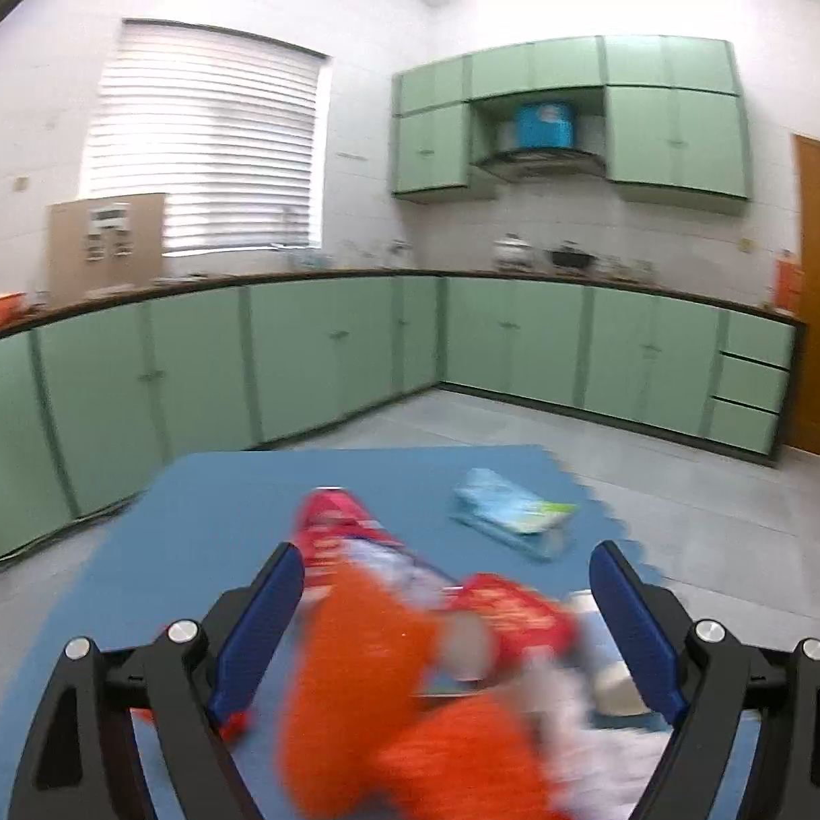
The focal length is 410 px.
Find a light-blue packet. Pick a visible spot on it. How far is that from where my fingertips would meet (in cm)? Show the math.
Where the fingertips would meet: at (447, 549), depth ~ 13.1 cm
Light-blue packet: at (506, 512), depth ~ 39.6 cm
Ahead = object depth - fingertip depth = 39.6 - 13.1 = 26.5 cm
Right of the fingertips ~ 5.7 cm
Down from the fingertips ~ 3.5 cm
Distance = sqrt(ahead**2 + right**2 + down**2) = sqrt(26.5**2 + 5.7**2 + 3.5**2) = 27.3 cm
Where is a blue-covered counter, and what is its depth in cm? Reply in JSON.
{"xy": [230, 492], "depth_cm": 44.3}
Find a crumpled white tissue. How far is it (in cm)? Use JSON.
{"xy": [607, 761], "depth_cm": 14.2}
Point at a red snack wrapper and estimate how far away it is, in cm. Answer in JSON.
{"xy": [338, 526], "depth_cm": 33.5}
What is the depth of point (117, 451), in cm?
112.9
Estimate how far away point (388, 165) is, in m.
2.487
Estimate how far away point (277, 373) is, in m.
1.674
